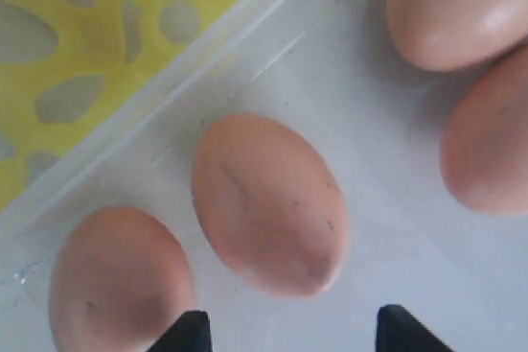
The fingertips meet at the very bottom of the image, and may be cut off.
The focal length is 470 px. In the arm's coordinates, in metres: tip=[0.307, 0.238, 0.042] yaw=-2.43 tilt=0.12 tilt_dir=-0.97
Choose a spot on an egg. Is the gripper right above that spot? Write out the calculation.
Egg: at (267, 216)
Going straight down, the gripper lands at: (287, 268)
Offset right in the image: about -0.006 m
Offset up in the image: about 0.029 m
Image right, in the arm's axes = (cos(yaw), sin(yaw)) = (cos(-2.43), sin(-2.43)) = (-0.757, -0.653)
Image up, in the arm's axes = (-sin(yaw), cos(yaw)) = (0.653, -0.757)
Move = offset right * image right + offset up * image up = -0.006 * (-0.757, -0.653) + 0.029 * (0.653, -0.757) = (0.023, -0.018) m
Target = tip + move = (0.307, 0.238) + (0.023, -0.018) = (0.330, 0.220) m
Distance to move = sqrt(0.023^2 + (-0.018)^2) = 0.029 m
Lined up (within 0.02 m)? 0.029 >= 0.02, so no
